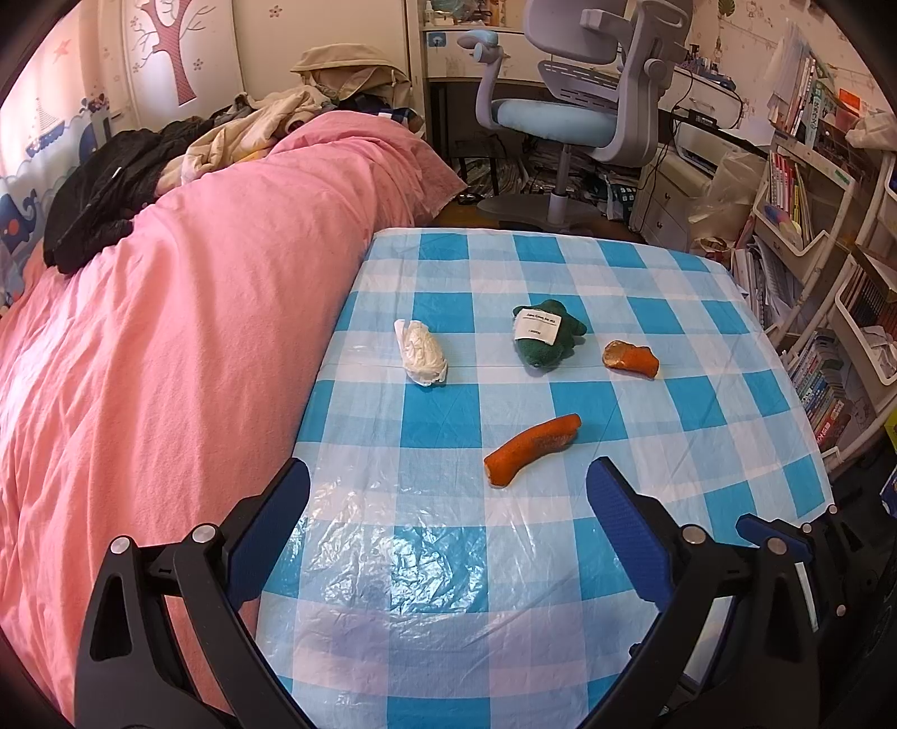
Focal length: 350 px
From the pink cover seen at (157,375) to the white tissue seen at (425,363): what is the 3D move in camera-relative left/right, up/down and forward/back? Report lengths in millimeters. No need to be exact. Count right and up and forward as positive.

+219, +10, +57

In the picture, would the white label be moved right or left to get to the pink cover seen at (157,375)?

left

Is the width of the white tissue larger than 50 mm? (yes/no)

No.

